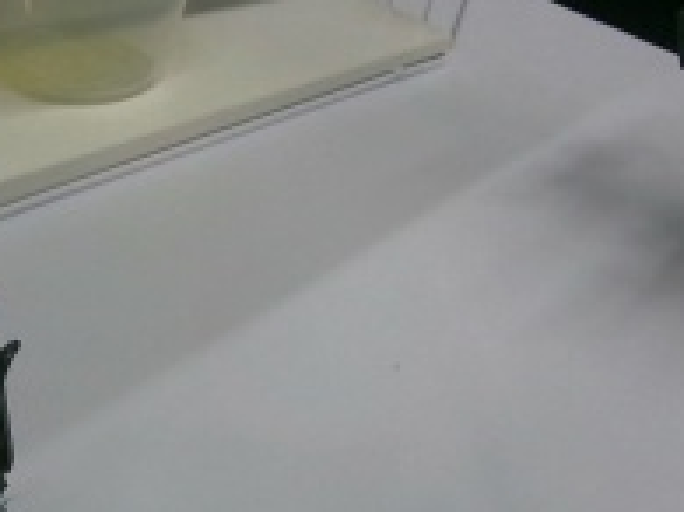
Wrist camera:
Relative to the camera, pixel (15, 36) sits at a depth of 26.6 cm.
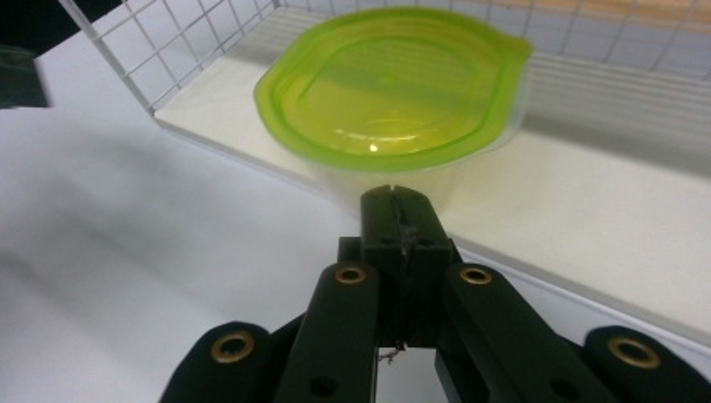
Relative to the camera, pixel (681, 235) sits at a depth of 15.7 cm.
